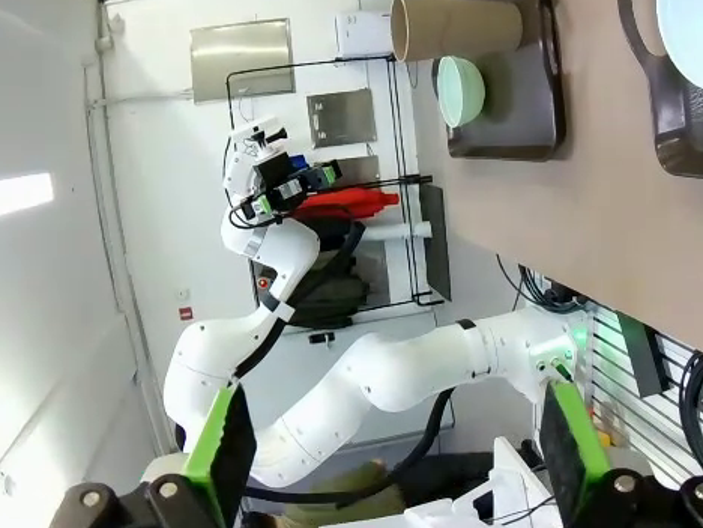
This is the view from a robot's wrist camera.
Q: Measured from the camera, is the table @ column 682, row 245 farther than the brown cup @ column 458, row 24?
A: No
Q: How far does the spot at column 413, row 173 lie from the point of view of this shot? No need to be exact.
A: 441 cm
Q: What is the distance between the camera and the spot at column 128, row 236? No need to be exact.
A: 421 cm
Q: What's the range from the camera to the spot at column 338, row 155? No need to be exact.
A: 433 cm
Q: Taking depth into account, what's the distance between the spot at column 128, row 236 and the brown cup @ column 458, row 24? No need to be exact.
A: 410 cm
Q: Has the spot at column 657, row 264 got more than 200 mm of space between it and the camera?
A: Yes
